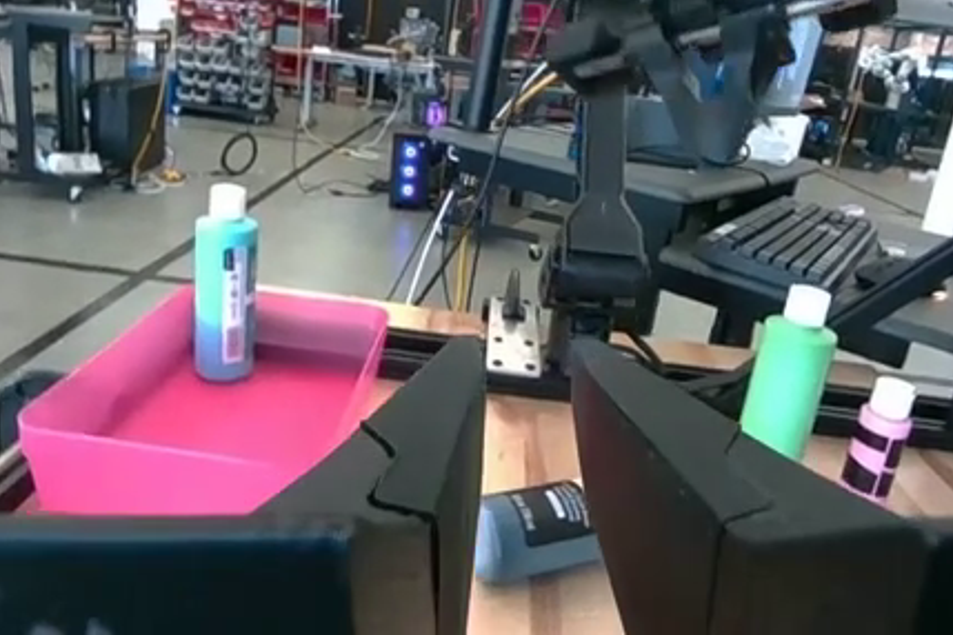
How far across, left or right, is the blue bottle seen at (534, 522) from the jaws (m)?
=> 0.030 metres to the right, roughly.
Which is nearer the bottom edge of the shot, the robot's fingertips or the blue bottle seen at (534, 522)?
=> The blue bottle seen at (534, 522) is nearer the bottom of the shot than the robot's fingertips.
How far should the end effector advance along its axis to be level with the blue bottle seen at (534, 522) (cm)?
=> 24.2 centimetres ahead.
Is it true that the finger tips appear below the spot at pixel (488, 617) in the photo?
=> No.
